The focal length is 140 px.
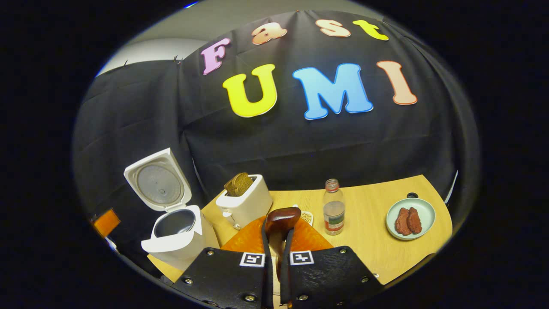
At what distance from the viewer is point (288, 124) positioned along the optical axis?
0.706 metres

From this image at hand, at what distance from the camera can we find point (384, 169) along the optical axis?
59.5 centimetres

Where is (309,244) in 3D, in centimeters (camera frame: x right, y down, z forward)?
(2.5, 7.2, 8.0)

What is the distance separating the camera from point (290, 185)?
0.830 m

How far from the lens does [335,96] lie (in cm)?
57.5

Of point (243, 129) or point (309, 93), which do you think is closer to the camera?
point (309, 93)

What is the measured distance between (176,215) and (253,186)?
1.132 ft

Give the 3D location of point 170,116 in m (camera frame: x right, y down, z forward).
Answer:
(-0.762, -0.337, 0.745)

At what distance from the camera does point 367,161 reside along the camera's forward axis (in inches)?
24.46

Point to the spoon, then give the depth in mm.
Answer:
(281, 220), 96 mm

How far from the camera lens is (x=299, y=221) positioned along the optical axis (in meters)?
0.116

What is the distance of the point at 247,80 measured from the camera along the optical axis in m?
0.674

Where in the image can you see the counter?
(373,252)

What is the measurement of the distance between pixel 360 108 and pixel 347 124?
0.123 meters

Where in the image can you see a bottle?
(333, 212)

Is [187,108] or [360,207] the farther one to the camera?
[187,108]

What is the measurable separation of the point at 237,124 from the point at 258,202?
52.6 cm

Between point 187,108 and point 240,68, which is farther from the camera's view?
point 187,108

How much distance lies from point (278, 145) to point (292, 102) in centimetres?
27.7

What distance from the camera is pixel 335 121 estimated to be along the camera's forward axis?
618 mm
